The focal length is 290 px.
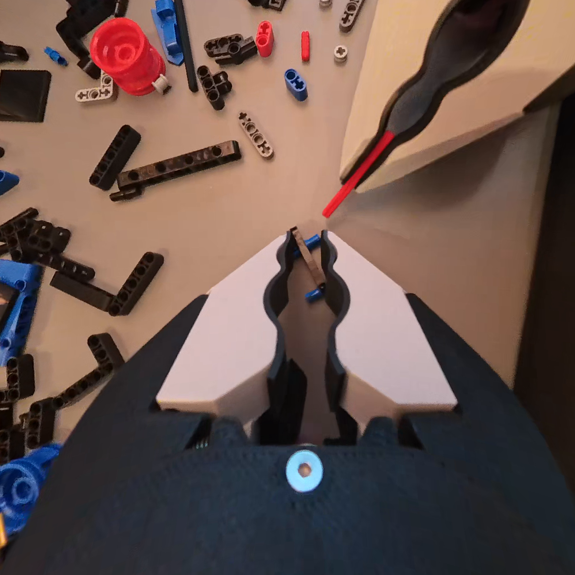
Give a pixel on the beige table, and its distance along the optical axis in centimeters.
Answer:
(222,211), 16.2 centimeters

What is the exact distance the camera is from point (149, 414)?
0.215ft

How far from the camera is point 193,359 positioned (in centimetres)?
7.6

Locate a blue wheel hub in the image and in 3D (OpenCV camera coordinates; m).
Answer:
(13, 489), at (-0.132, 0.096, 0.160)

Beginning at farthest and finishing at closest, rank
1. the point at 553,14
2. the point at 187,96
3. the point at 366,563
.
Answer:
the point at 187,96 → the point at 553,14 → the point at 366,563

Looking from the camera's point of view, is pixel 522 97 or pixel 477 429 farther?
pixel 522 97

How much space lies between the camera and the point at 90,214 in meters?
0.175

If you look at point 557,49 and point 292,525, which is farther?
point 557,49

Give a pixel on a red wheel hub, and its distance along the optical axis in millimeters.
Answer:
[125,56], 162 millimeters

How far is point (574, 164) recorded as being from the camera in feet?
0.400

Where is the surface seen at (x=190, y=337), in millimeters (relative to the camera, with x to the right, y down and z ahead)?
(-26, 13, 82)

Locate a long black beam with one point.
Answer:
(180, 168)

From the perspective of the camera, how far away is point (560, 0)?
0.071 meters

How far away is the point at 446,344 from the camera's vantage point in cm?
7.5

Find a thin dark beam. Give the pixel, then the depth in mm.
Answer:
(307, 257), 150 mm

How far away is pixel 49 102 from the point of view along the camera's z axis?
7.18 inches

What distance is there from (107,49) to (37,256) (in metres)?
0.122

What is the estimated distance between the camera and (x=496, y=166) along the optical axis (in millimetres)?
137

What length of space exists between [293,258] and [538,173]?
0.424 feet

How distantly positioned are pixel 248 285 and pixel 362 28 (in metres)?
0.162

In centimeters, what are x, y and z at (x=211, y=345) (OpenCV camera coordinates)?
(-1.9, 1.5, 7.9)

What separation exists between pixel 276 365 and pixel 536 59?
4.62 inches
